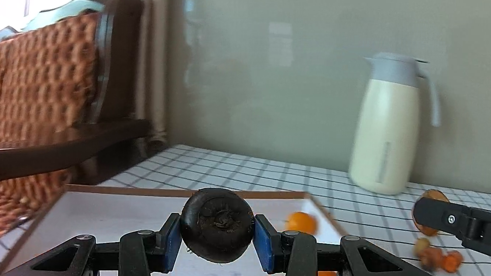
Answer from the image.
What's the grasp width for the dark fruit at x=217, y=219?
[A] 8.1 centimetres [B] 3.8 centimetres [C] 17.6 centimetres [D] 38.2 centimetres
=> [B] 3.8 centimetres
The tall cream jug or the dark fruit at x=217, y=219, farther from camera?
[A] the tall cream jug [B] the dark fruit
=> [A] the tall cream jug
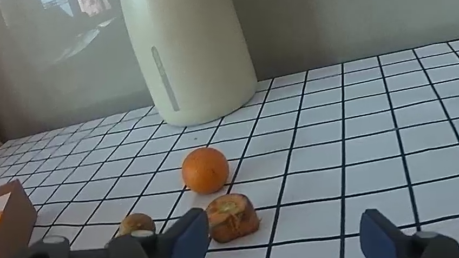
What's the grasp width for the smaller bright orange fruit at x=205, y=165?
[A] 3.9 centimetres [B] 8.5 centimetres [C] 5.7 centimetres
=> [A] 3.9 centimetres
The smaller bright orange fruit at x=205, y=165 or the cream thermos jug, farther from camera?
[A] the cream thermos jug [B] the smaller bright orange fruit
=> [A] the cream thermos jug
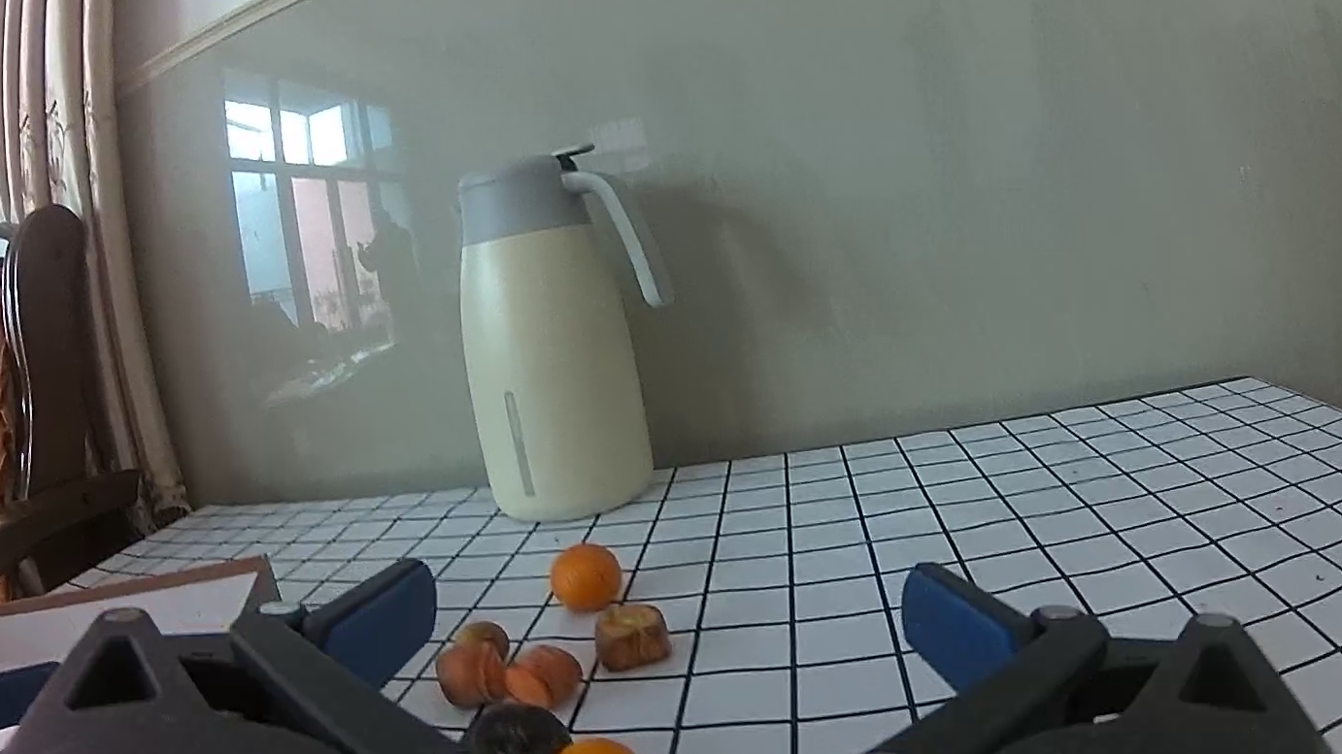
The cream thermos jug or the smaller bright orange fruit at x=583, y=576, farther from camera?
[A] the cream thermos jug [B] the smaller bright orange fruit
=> [A] the cream thermos jug
